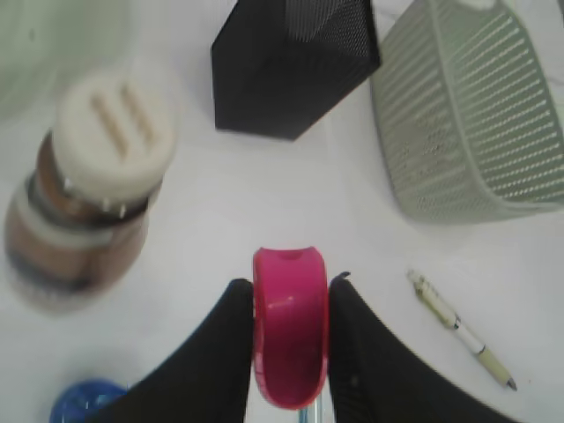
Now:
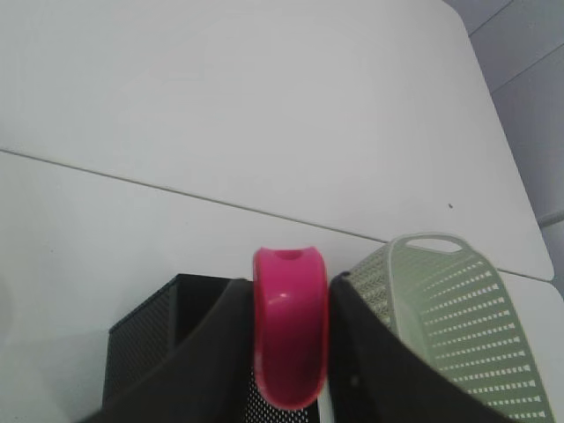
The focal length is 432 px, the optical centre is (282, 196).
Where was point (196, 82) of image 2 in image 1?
out of view
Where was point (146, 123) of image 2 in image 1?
out of view
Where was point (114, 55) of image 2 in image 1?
out of view
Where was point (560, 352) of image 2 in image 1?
out of view
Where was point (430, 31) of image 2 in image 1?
out of view
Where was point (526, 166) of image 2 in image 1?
out of view
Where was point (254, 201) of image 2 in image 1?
out of view
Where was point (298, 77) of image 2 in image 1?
out of view
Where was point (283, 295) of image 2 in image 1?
moved
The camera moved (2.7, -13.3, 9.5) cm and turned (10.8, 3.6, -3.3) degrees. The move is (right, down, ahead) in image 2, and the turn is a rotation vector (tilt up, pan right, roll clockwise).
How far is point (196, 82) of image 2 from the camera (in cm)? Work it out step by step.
Match in image 1: out of view, so can't triangulate
Depth by eye ≈ 40.8 cm
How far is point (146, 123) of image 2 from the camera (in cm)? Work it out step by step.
Match in image 1: out of view, so can't triangulate
Depth by eye ≈ 35.5 cm
